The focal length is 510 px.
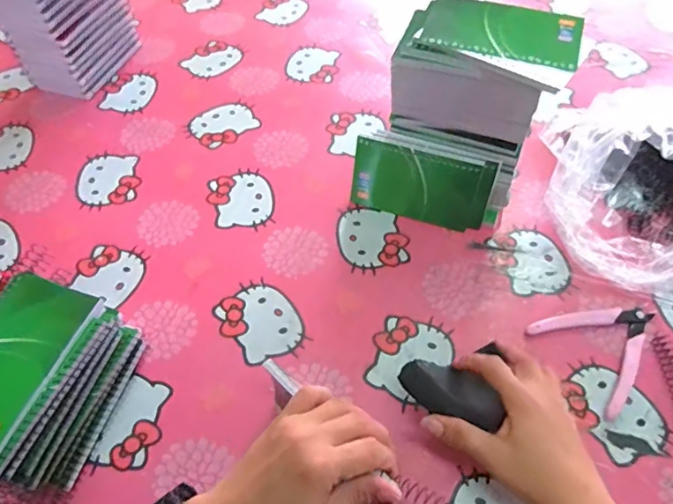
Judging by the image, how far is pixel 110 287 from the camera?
525 millimetres

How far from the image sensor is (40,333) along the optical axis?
0.399 metres

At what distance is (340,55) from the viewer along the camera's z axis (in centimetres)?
73.4

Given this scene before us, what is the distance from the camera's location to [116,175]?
2.003ft

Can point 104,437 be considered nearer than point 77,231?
Yes

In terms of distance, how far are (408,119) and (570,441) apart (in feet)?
1.054

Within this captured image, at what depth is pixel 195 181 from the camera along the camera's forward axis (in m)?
0.602

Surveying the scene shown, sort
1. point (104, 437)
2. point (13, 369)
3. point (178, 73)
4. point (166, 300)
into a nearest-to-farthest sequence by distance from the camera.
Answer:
point (13, 369)
point (104, 437)
point (166, 300)
point (178, 73)

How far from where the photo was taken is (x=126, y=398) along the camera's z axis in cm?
45.6

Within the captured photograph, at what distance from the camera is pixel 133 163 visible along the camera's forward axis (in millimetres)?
625

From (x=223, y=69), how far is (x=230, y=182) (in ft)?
0.724

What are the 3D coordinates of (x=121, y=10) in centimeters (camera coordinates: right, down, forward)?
(-29.0, -32.6, 70.8)

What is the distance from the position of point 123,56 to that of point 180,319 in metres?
0.431

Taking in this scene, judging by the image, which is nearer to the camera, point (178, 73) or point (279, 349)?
point (279, 349)

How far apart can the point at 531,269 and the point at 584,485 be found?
0.768 feet

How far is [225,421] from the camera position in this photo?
1.448 feet

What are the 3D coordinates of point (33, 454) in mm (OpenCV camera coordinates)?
(-221, 148, 379)

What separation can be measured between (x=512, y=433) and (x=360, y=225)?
273 mm

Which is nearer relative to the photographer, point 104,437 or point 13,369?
point 13,369

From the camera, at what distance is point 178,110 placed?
2.211ft

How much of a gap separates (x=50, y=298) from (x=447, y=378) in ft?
1.063

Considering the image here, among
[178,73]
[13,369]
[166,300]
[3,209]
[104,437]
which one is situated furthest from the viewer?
[178,73]

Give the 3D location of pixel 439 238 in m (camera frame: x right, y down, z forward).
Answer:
(0.109, -0.014, 0.540)
